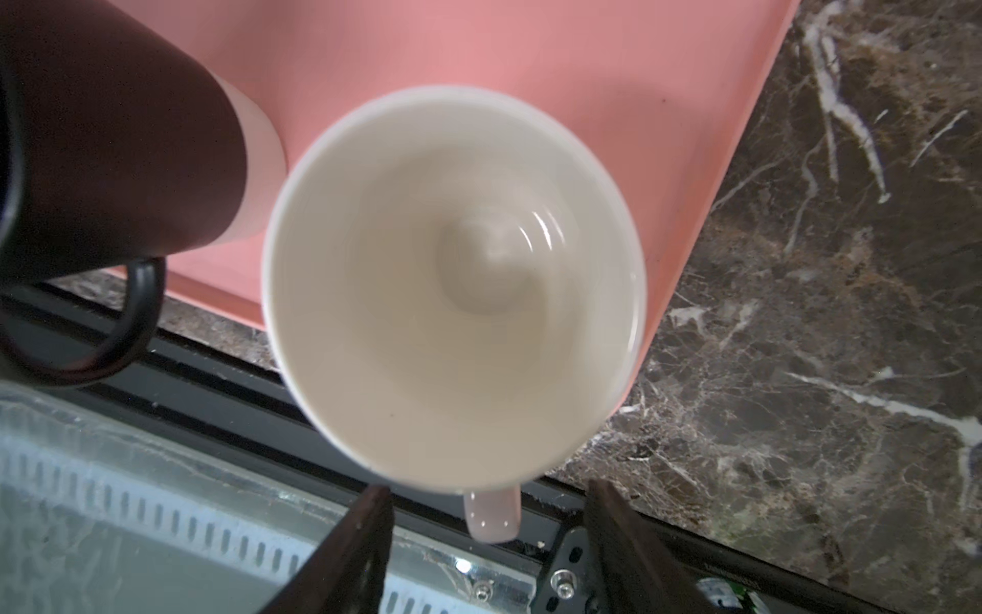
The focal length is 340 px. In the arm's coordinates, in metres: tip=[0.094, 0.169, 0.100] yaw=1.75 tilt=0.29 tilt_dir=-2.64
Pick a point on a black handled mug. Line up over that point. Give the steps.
Black handled mug: at (144, 169)
Spot straight below the gripper: (487, 496)
Offset right in the image ≈ -0.100 m
Offset up in the image ≈ 0.084 m
Image right, in the arm's axes = (cos(yaw), sin(yaw)) = (cos(1.75), sin(1.75)) = (-0.178, 0.984)
Image up, in the arm's axes = (-sin(yaw), cos(yaw)) = (-0.984, -0.178)
Move = offset right × image right + offset up × image up = -0.100 × (-0.178, 0.984) + 0.084 × (-0.984, -0.178) = (-0.065, -0.113) m
New position = tip + move = (0.094, 0.169) + (-0.065, -0.113) = (0.029, 0.056) m
Distance to move = √((-0.065)² + (-0.113)²) = 0.130 m
Lined up before the move (within 0.02 m)? 0.130 ≥ 0.02, so no
